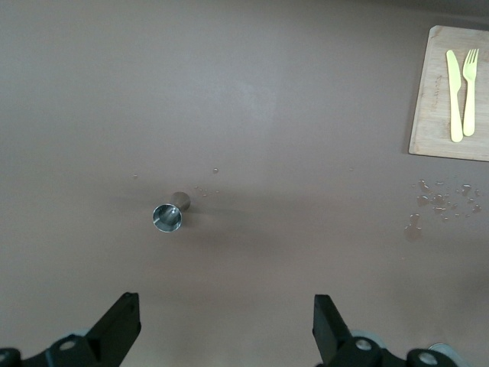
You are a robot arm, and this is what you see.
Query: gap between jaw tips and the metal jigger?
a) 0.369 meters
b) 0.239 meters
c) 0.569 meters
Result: a) 0.369 meters
